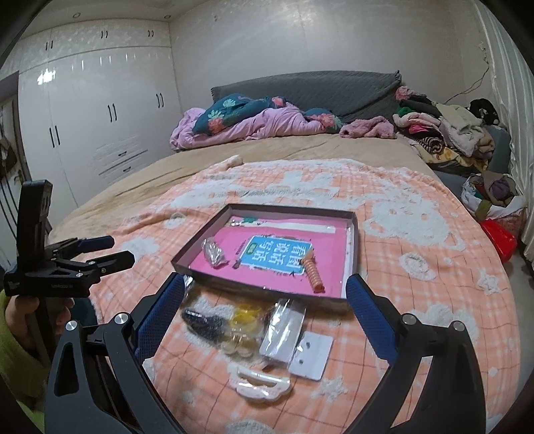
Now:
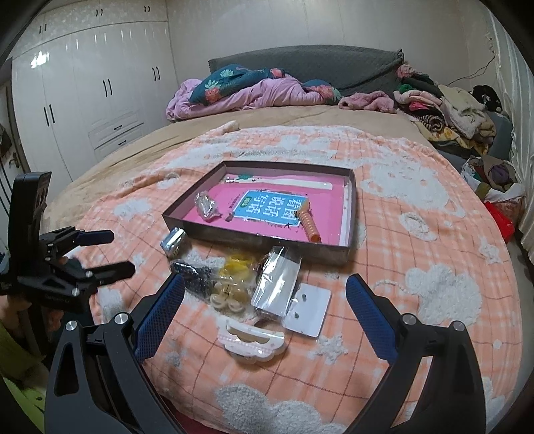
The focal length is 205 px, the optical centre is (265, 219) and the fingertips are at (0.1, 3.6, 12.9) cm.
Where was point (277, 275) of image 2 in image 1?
[283, 326]
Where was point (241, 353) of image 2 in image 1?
[251, 395]
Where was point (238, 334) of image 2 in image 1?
[248, 378]
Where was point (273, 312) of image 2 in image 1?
[279, 359]
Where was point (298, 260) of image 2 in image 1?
[302, 310]
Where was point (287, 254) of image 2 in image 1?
[292, 305]
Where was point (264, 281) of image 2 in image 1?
[271, 332]
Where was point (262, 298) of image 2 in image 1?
[270, 347]
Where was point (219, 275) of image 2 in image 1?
[229, 327]
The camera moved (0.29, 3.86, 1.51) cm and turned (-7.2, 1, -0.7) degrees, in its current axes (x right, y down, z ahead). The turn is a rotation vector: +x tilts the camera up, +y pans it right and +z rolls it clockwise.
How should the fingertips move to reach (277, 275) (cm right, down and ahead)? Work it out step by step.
Match in image 1: (283, 326)
Lens distortion: too large to triangulate
Depth ≈ 22.9 cm
Right of the camera ≈ 1.4 cm
Down from the camera ≈ 6.5 cm
From the fingertips = (right, down, depth) - fingertips = (1.4, 6.5, 22.9) - (0.1, 3.6, 12.9) = (1.3, 2.9, 10.0) cm
Between the fingers? no
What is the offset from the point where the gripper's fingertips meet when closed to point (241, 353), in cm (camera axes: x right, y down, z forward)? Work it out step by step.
Match in image 1: (251, 395)
Lens distortion: too large to triangulate
Depth ≈ 16.4 cm
Right of the camera ≈ -2.2 cm
Down from the camera ≈ 12.7 cm
From the fingertips = (right, down, depth) - fingertips = (-2.2, 12.7, 16.4) - (0.1, 3.6, 12.9) = (-2.3, 9.1, 3.5) cm
Between the fingers? no
